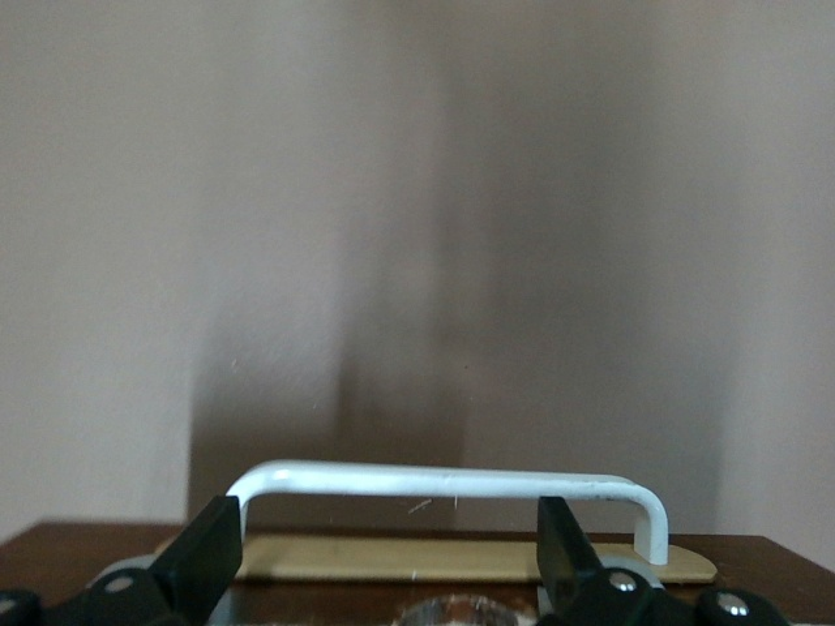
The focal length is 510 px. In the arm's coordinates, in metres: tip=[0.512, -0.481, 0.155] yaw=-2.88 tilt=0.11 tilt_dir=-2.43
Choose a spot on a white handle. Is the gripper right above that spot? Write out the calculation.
White handle: pixel (277, 476)
Going straight down, the gripper lands at: (381, 404)
Gap right in the picture ≈ -0.041 m
Gap up in the picture ≈ 0.003 m
Picture right, in the arm's axes = (cos(yaw), sin(yaw)) = (cos(-2.88), sin(-2.88)) = (-0.966, -0.259)
Picture up, in the arm's axes = (-sin(yaw), cos(yaw)) = (0.259, -0.966)
Move = gap right × picture right + gap up × picture up = -0.041 × (-0.966, -0.259) + 0.003 × (0.259, -0.966) = (0.040, 0.008) m
Goal = tip + move = (0.512, -0.481) + (0.040, 0.008) = (0.552, -0.473) m
Distance to move = √(0.040² + 0.008²) = 0.041 m
Lined up (within 0.02 m)? 0.041 ≥ 0.02, so no
